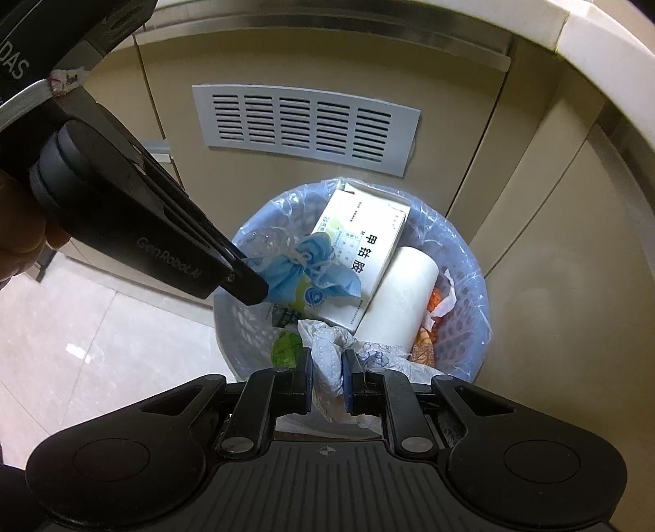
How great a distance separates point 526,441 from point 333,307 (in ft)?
0.634

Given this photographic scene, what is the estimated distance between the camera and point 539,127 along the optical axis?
0.188 metres

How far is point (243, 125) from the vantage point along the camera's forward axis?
0.912 ft

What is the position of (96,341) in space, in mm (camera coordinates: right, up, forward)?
(-797, -208, 841)

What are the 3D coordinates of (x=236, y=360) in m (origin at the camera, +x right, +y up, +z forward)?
(-0.066, -0.059, 0.220)

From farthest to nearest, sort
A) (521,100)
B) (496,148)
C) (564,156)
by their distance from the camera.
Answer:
1. (496,148)
2. (521,100)
3. (564,156)

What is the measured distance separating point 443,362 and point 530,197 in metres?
0.159

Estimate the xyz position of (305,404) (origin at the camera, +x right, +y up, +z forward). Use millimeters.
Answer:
(-6, -37, 87)

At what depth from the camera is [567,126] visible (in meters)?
0.144

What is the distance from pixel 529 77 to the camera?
0.515ft

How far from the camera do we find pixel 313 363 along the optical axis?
0.116 meters

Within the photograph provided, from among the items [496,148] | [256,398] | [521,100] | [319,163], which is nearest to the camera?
[256,398]

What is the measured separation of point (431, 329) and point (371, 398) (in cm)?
20.8

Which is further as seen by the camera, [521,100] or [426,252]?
[426,252]

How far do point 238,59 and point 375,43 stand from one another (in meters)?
0.122

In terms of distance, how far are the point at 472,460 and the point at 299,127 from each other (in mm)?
291

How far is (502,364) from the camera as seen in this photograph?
7.73 inches

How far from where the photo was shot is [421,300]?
25.3cm

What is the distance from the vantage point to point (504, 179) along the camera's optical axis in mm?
248

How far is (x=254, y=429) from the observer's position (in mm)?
61

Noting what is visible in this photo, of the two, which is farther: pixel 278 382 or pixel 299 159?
pixel 299 159

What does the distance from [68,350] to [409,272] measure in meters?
1.183

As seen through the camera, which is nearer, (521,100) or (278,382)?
(278,382)
